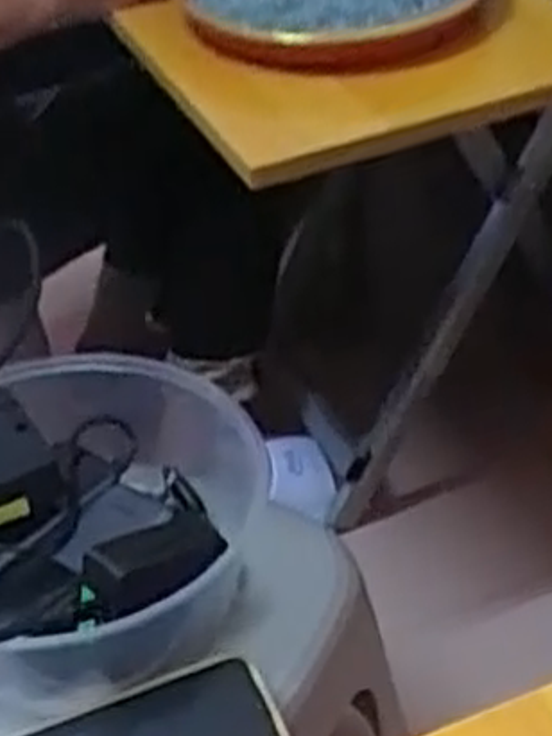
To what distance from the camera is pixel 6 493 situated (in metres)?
0.730

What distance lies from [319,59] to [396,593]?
558 millimetres

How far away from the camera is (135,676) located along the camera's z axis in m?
0.686

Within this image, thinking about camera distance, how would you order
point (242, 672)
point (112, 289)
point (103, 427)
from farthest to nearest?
point (112, 289)
point (103, 427)
point (242, 672)

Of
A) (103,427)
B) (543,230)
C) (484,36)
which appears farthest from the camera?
(543,230)

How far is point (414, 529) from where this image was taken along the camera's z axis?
4.102ft

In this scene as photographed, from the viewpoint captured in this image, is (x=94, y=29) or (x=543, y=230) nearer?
(x=94, y=29)

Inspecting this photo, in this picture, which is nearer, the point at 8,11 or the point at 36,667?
the point at 36,667

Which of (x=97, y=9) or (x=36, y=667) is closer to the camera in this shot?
(x=36, y=667)

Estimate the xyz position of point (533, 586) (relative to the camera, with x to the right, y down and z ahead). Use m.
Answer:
(0.252, 0.213, 1.212)

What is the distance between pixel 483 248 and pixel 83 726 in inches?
25.62

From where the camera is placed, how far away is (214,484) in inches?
32.95

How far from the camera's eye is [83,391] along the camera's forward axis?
806 mm

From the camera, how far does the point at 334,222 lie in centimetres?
132.1

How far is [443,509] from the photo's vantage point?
1.249 metres

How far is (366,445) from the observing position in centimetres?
117.9

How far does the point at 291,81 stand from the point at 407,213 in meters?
0.440

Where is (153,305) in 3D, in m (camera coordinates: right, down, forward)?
(-0.134, -0.066, 1.395)

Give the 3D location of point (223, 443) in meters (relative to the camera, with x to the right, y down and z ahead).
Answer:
(-0.035, 0.050, 0.825)

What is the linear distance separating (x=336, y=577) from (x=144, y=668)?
0.138 m

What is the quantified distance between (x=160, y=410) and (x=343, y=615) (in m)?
0.178

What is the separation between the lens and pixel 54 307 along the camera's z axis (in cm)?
138.0

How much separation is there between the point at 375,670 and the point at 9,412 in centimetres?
27.4
